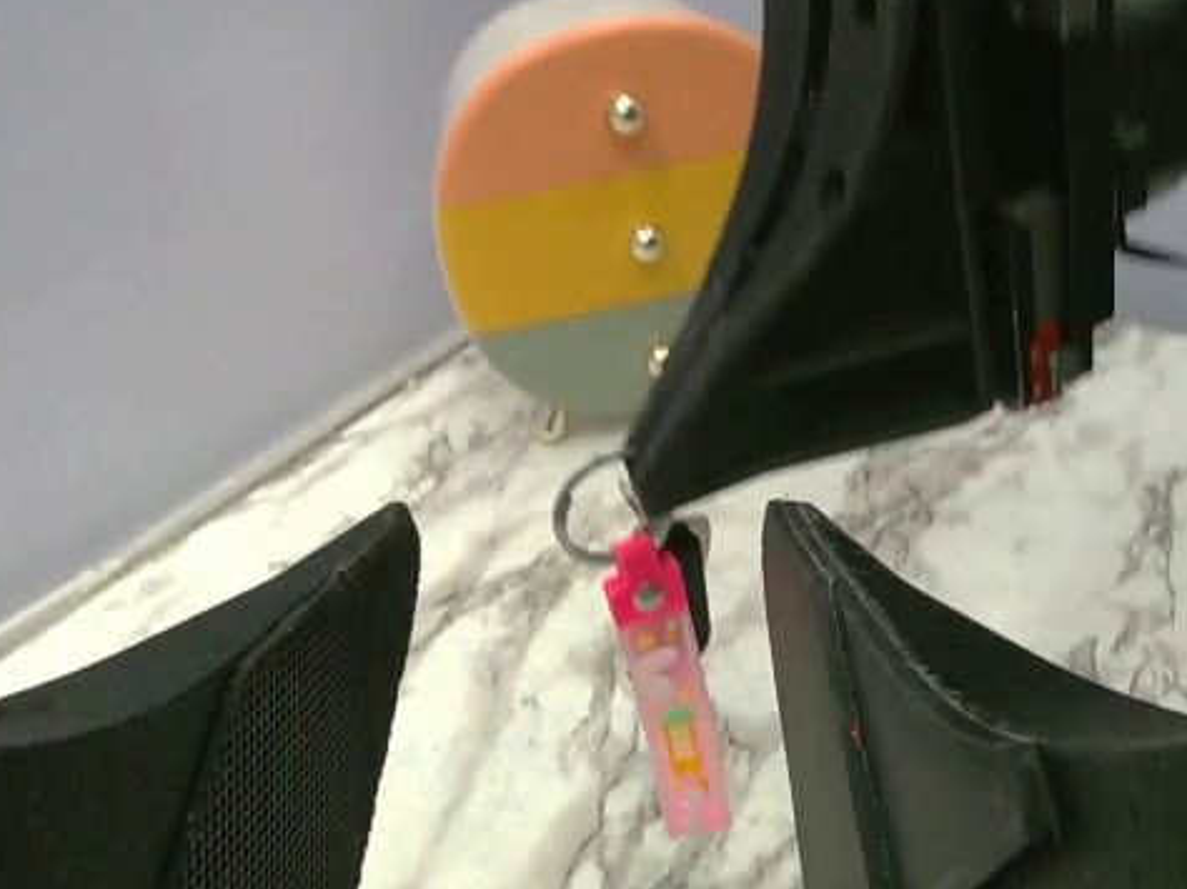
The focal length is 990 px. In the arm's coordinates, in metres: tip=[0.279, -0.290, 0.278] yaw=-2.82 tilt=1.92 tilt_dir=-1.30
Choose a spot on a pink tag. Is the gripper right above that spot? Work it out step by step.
Pink tag: at (647, 602)
Where the gripper would land: below the image
Error right in the image ≈ 0.000 m
Error up in the image ≈ 0.055 m
Image right, in the arm's axes = (cos(yaw), sin(yaw)) = (cos(-2.82), sin(-2.82)) = (-0.949, -0.316)
Image up, in the arm's axes = (-sin(yaw), cos(yaw)) = (0.316, -0.949)
Move = error right · image right + error up · image up = 0.000 · (-0.949, -0.316) + 0.055 · (0.316, -0.949) = (0.017, -0.052) m
Target = tip + move = (0.279, -0.290) + (0.017, -0.052) = (0.296, -0.342) m
Distance to move = √(0.017² + (-0.052)²) = 0.055 m
Lined up (within 0.02 m)? 0.055 ≥ 0.02, so no
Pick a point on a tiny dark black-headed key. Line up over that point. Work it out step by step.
Tiny dark black-headed key: at (687, 547)
Where the gripper would land: below the image
Error right in the image ≈ 0.011 m
Error up in the image ≈ 0.063 m
Image right, in the arm's axes = (cos(yaw), sin(yaw)) = (cos(-2.82), sin(-2.82)) = (-0.949, -0.316)
Image up, in the arm's axes = (-sin(yaw), cos(yaw)) = (0.316, -0.949)
Move = error right · image right + error up · image up = 0.011 · (-0.949, -0.316) + 0.063 · (0.316, -0.949) = (0.009, -0.063) m
Target = tip + move = (0.279, -0.290) + (0.009, -0.063) = (0.288, -0.353) m
Distance to move = √(0.009² + (-0.063)²) = 0.064 m
Already lined up (within 0.02 m)? 0.064 ≥ 0.02, so no
